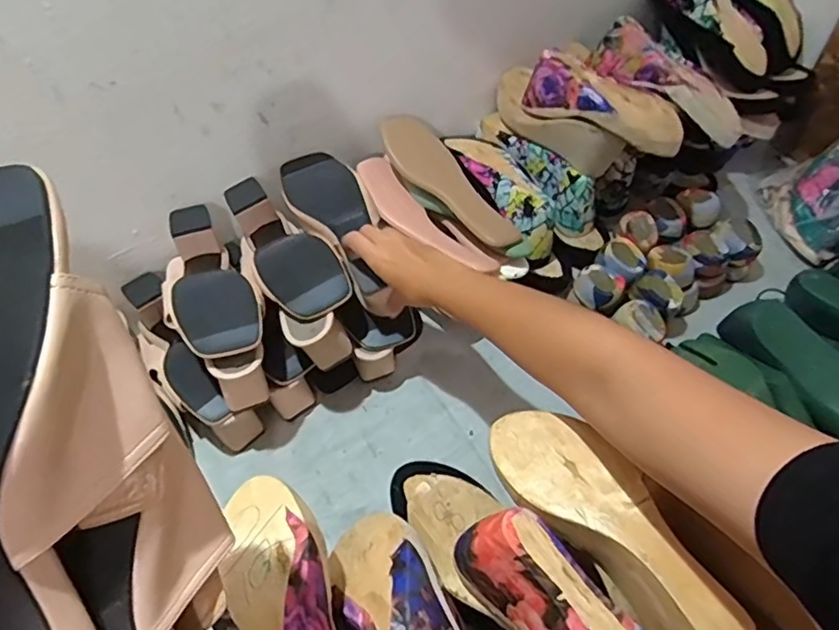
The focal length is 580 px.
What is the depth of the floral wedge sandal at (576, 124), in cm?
76.6
